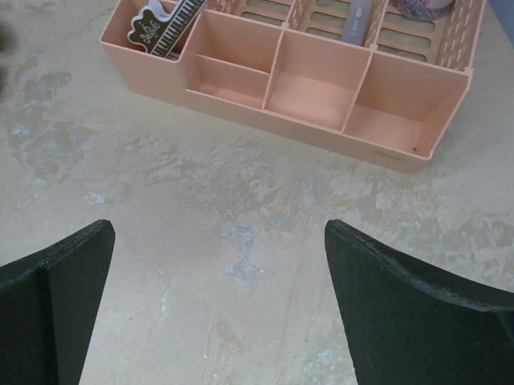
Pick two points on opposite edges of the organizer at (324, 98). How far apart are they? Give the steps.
Real size ≈ 32.8 cm
Edge pixels: (124, 78), (470, 78)
Size in the image = 470 − 124 = 346 px
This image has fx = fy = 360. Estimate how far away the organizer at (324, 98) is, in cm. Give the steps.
Distance = focal length × real size ÷ size in the image = 360 × 32.8 ÷ 346 = 34.1 cm
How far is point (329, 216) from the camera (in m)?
0.365
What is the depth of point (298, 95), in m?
0.384
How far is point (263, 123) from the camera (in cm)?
37.6
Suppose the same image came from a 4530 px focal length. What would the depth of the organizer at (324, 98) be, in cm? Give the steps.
Distance = focal length × real size ÷ size in the image = 4530 × 32.8 ÷ 346 = 429.4 cm
